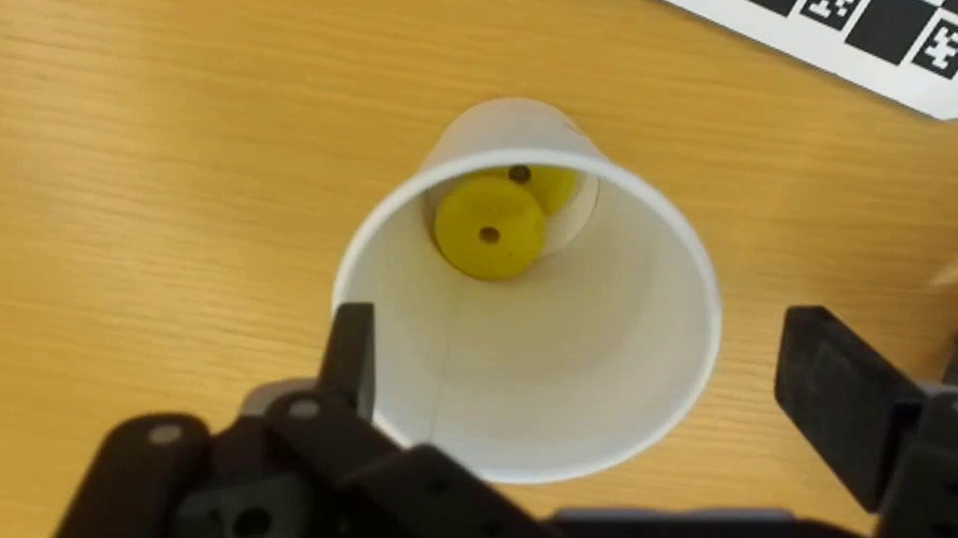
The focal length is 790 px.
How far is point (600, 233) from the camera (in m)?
0.268
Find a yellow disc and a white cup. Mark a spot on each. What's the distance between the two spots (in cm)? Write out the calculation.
Yellow disc: at (488, 220), depth ~ 26.5 cm
White cup: at (545, 366), depth ~ 22.6 cm
Gap in the image plane ~ 4.4 cm
Depth gap = 26.5 - 22.6 = 3.9 cm
Total distance = sqrt(gap in the image plane**2 + depth gap**2) = sqrt(4.4**2 + 3.9**2) = 5.9 cm
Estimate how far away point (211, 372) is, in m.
0.322
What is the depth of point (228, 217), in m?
0.294
